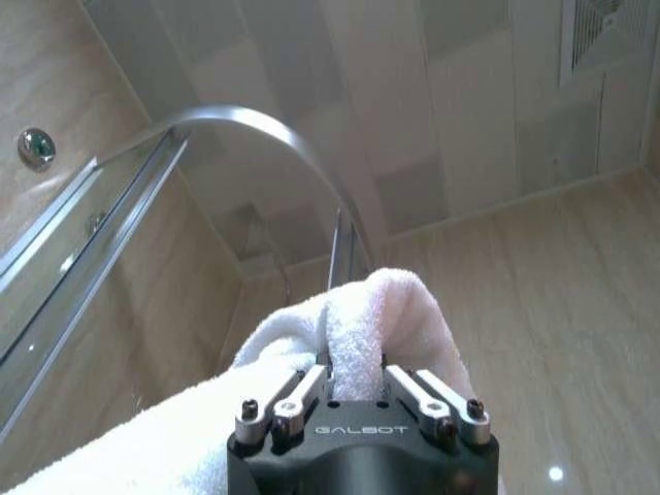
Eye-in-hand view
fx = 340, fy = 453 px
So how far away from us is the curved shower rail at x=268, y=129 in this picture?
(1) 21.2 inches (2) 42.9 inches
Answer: 2
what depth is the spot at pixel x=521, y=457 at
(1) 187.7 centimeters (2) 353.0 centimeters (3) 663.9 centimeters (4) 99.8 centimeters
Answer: 4
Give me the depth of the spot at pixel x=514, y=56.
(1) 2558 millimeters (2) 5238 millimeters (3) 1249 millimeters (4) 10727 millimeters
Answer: 3
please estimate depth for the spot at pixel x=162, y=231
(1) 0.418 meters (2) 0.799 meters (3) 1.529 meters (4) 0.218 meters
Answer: 3
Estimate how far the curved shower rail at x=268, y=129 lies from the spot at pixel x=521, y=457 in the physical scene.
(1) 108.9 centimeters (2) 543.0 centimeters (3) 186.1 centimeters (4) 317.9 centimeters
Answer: 1
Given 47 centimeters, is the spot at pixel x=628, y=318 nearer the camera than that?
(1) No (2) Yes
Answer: 1
